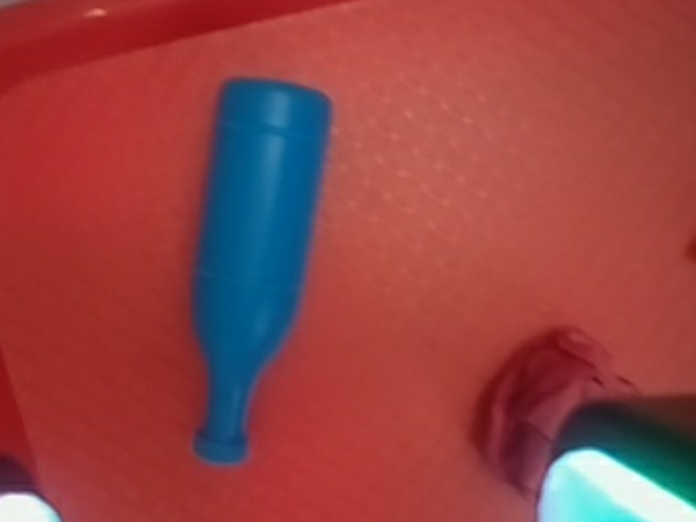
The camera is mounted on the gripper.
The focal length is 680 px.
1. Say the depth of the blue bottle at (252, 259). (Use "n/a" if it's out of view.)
188 mm
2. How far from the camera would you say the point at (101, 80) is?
203 mm
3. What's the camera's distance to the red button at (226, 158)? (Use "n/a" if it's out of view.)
n/a
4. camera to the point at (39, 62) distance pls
198 mm
